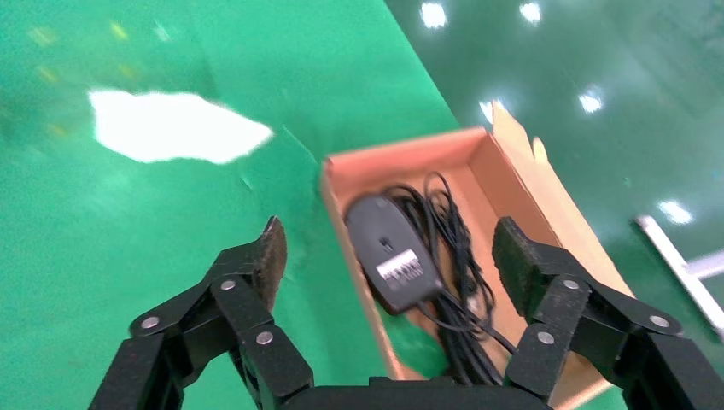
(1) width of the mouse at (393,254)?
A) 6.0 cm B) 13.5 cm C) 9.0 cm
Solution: A) 6.0 cm
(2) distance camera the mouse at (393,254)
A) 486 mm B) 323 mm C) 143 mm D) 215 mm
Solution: B) 323 mm
